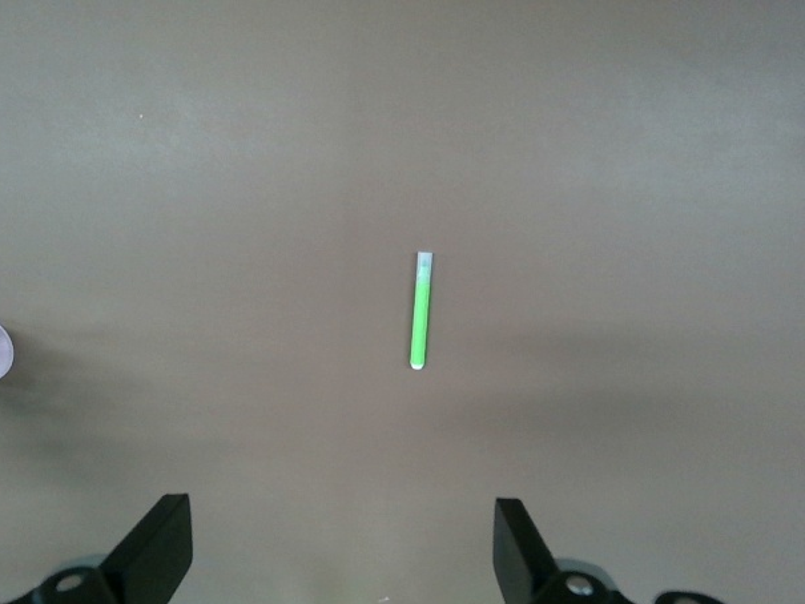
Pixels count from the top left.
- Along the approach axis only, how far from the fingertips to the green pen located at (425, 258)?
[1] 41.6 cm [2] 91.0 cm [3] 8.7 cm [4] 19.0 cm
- 1
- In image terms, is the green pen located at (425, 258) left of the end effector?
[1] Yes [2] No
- 2
